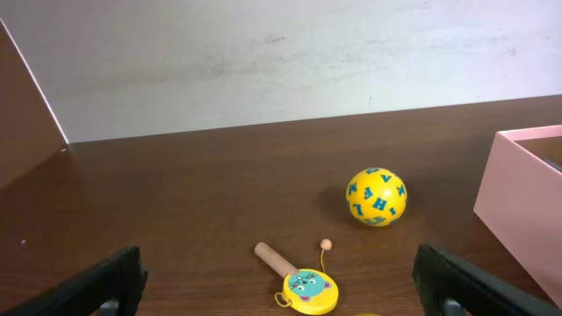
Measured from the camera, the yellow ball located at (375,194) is 30cm away.
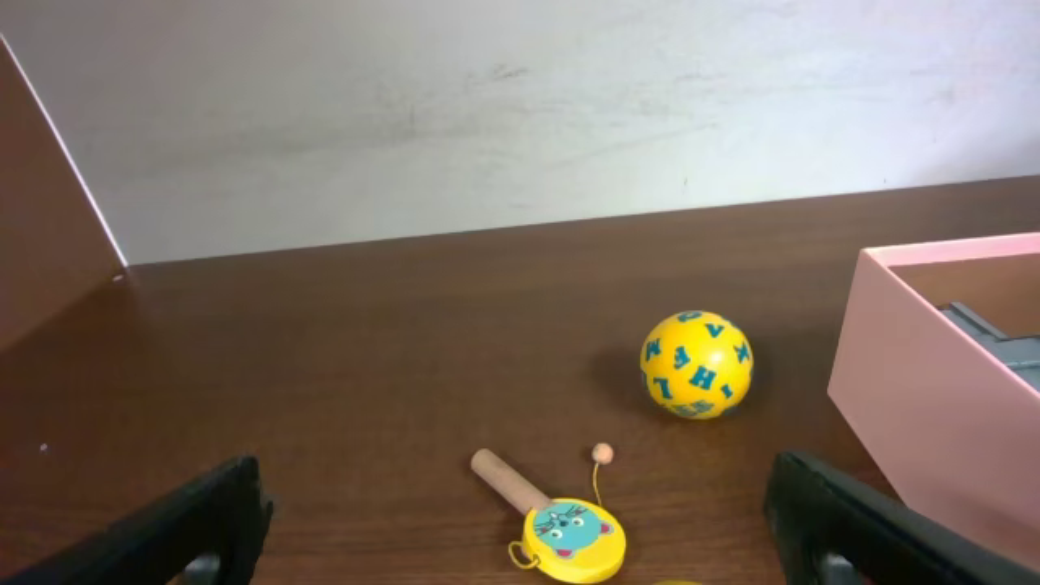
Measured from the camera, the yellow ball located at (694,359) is 31cm away.
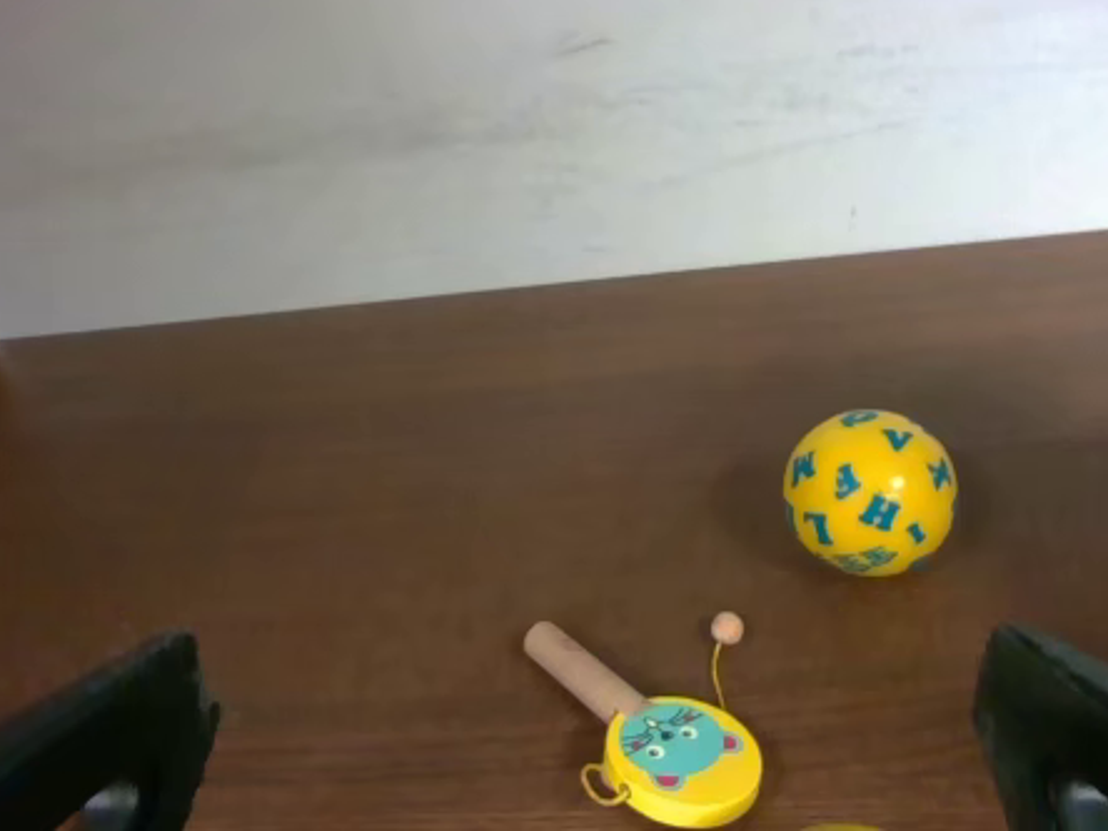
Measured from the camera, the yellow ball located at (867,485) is 31cm away.
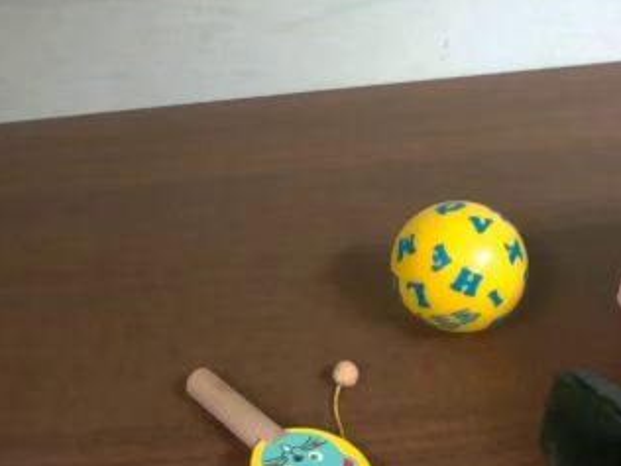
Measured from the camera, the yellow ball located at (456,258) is 31cm away.
